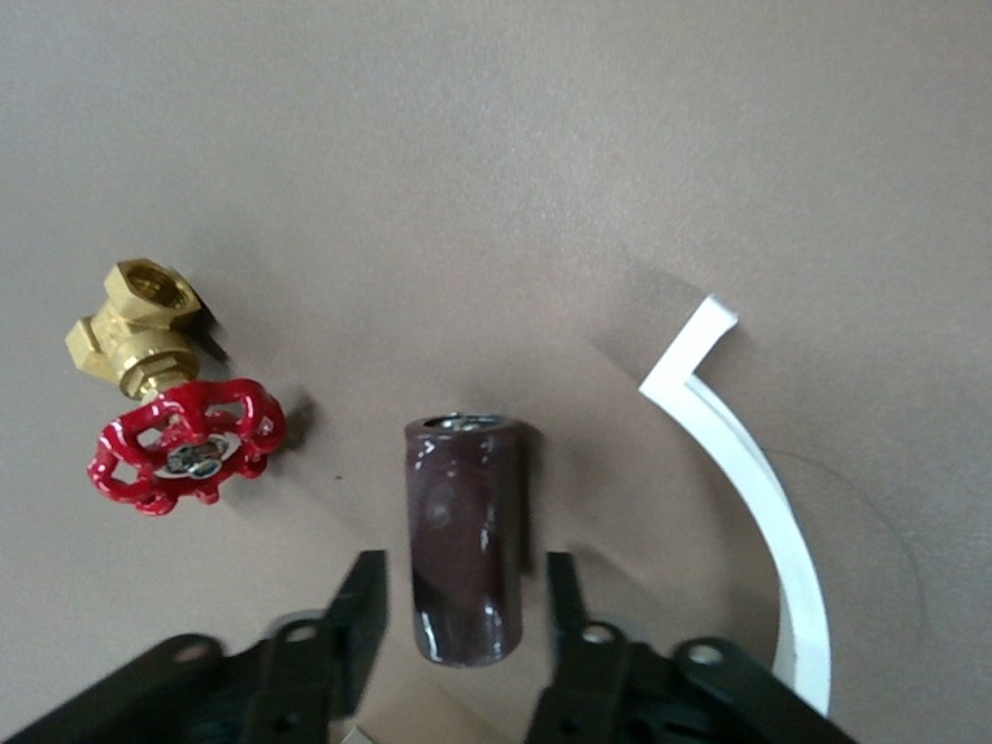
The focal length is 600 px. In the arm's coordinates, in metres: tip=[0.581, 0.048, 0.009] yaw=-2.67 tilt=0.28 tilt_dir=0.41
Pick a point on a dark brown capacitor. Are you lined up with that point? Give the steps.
Dark brown capacitor: pixel (462, 458)
Where the gripper would land: (463, 605)
Offset right in the image ~ 0.007 m
Offset up in the image ~ 0.045 m
Image right, in the arm's axes = (cos(yaw), sin(yaw)) = (cos(-2.67), sin(-2.67)) = (-0.891, -0.454)
Image up, in the arm's axes = (-sin(yaw), cos(yaw)) = (0.454, -0.891)
Move = offset right * image right + offset up * image up = 0.007 * (-0.891, -0.454) + 0.045 * (0.454, -0.891) = (0.014, -0.043) m
New position = tip + move = (0.581, 0.048) + (0.014, -0.043) = (0.595, 0.005) m
Distance to move = sqrt(0.014**2 + (-0.043)**2) = 0.045 m
Lined up (within 0.02 m)? 0.045 >= 0.02, so no
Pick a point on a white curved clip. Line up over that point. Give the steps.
White curved clip: pixel (673, 386)
Where the gripper would land: (463, 605)
Offset right in the image ~ 0.056 m
Offset up in the image ~ 0.061 m
Image right, in the arm's axes = (cos(yaw), sin(yaw)) = (cos(-2.67), sin(-2.67)) = (-0.891, -0.454)
Image up, in the arm's axes = (-sin(yaw), cos(yaw)) = (0.454, -0.891)
Move = offset right * image right + offset up * image up = 0.056 * (-0.891, -0.454) + 0.061 * (0.454, -0.891) = (-0.022, -0.080) m
New position = tip + move = (0.581, 0.048) + (-0.022, -0.080) = (0.559, -0.032) m
Distance to move = sqrt((-0.022)**2 + (-0.080)**2) = 0.083 m
Already lined up (within 0.02 m)? 0.083 >= 0.02, so no
